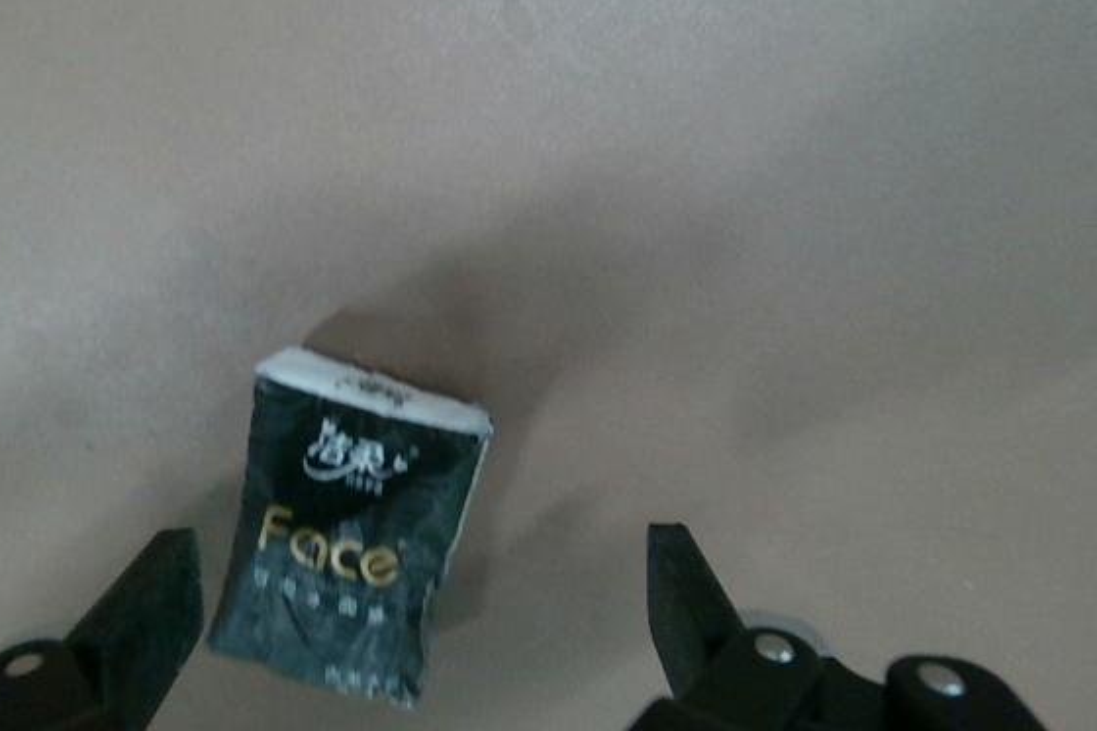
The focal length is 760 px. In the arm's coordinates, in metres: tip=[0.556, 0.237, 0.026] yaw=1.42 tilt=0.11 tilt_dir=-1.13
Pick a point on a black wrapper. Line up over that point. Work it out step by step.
Black wrapper: at (347, 551)
Spot straight below the gripper: (425, 536)
Offset right in the image ≈ -0.017 m
Offset up in the image ≈ -0.004 m
Image right, in the arm's axes = (cos(yaw), sin(yaw)) = (cos(1.42), sin(1.42)) = (0.150, 0.989)
Image up, in the arm's axes = (-sin(yaw), cos(yaw)) = (-0.989, 0.150)
Move = offset right × image right + offset up × image up = -0.017 × (0.150, 0.989) + (-0.004) × (-0.989, 0.150) = (0.001, -0.017) m
Goal = tip + move = (0.556, 0.237) + (0.001, -0.017) = (0.557, 0.220) m
Length of the move = √(0.001² + (-0.017)²) = 0.017 m
Lined up before moving (within 0.02 m)? 0.017 < 0.02, so yes
